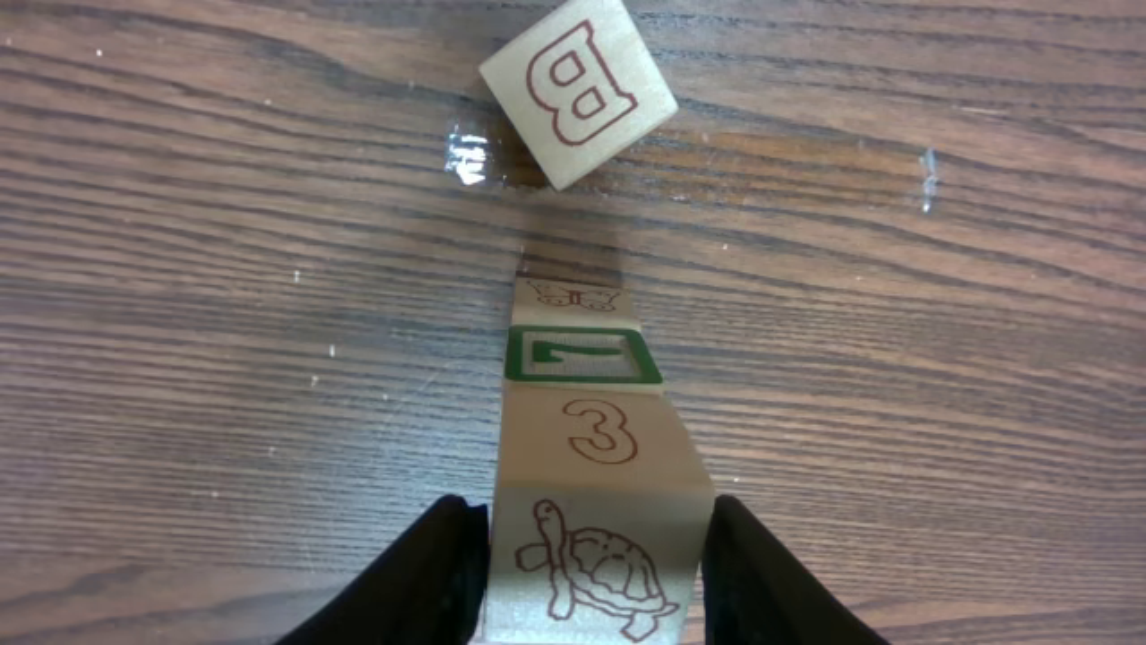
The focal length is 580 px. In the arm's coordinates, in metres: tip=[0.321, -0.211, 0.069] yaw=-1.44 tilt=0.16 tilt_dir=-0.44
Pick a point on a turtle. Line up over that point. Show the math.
Turtle: pixel (602, 570)
Going straight down, the gripper lands at: (569, 529)
Gap right in the picture ≈ 0.003 m
Gap up in the picture ≈ 0.004 m
Picture right, in the arm's axes = (cos(yaw), sin(yaw)) = (cos(-1.44), sin(-1.44)) = (0.130, -0.991)
Picture up, in the arm's axes = (-sin(yaw), cos(yaw)) = (0.991, 0.130)
Move = gap right · picture right + gap up · picture up = 0.003 · (0.130, -0.991) + 0.004 · (0.991, 0.130) = (0.004, -0.002) m
Goal = tip + move = (0.321, -0.211) + (0.004, -0.002) = (0.325, -0.213) m
Distance to move = √(0.004² + (-0.002)²) = 0.004 m
Lined up before moving (within 0.02 m)? 0.004 < 0.02, so yes
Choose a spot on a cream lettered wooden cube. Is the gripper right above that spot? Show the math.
Cream lettered wooden cube: pixel (575, 79)
Going straight down, the gripper lands at: (569, 529)
Gap right in the picture ≈ 0.004 m
Gap up in the picture ≈ 0.071 m
Picture right, in the arm's axes = (cos(yaw), sin(yaw)) = (cos(-1.44), sin(-1.44)) = (0.130, -0.991)
Picture up, in the arm's axes = (-sin(yaw), cos(yaw)) = (0.991, 0.130)
Move = gap right · picture right + gap up · picture up = 0.004 · (0.130, -0.991) + 0.071 · (0.991, 0.130) = (0.071, 0.005) m
Goal = tip + move = (0.321, -0.211) + (0.071, 0.005) = (0.392, -0.206) m
Distance to move = √(0.071² + 0.005²) = 0.071 m
Lined up (within 0.02 m)? 0.071 ≥ 0.02, so no
